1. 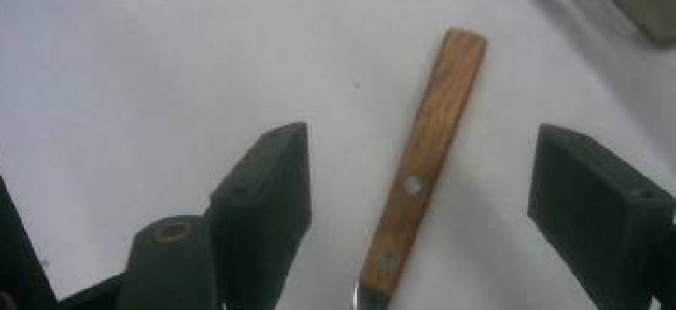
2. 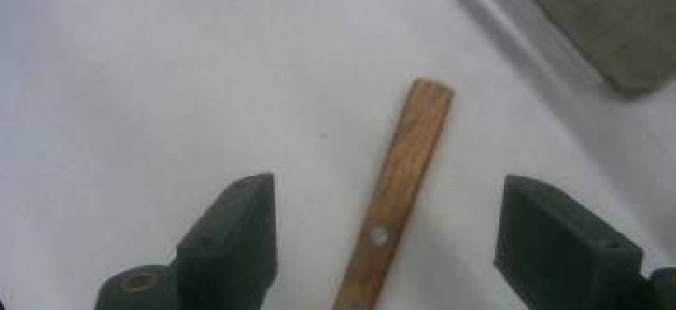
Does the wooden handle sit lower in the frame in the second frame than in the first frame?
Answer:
yes
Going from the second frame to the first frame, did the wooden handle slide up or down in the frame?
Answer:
up
